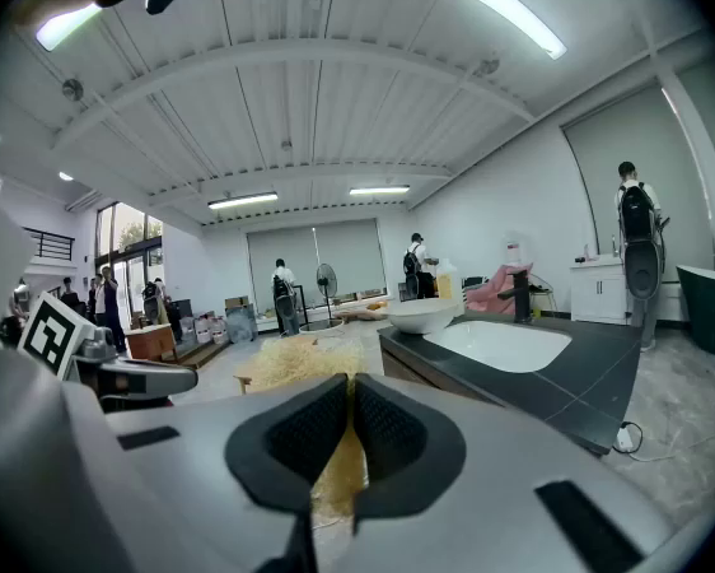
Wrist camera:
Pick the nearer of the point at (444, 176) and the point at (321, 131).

point at (321, 131)

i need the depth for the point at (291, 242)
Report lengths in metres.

4.66

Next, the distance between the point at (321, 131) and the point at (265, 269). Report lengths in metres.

3.42

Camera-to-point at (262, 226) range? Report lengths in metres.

4.45

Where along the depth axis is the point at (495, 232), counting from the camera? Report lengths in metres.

2.96

